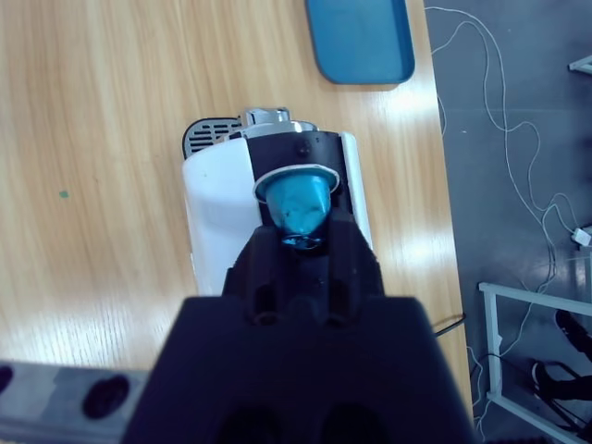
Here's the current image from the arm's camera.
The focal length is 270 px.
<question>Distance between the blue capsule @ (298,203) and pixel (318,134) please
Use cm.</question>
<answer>4.7 centimetres</answer>
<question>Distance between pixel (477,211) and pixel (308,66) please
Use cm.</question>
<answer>161.8 centimetres</answer>
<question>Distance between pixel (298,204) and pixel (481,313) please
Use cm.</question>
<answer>193.9 centimetres</answer>
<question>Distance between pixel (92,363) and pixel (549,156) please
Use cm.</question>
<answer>265.0 centimetres</answer>
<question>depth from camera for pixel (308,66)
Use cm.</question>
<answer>36.2 centimetres</answer>
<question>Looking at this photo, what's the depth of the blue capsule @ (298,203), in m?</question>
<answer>0.104 metres</answer>
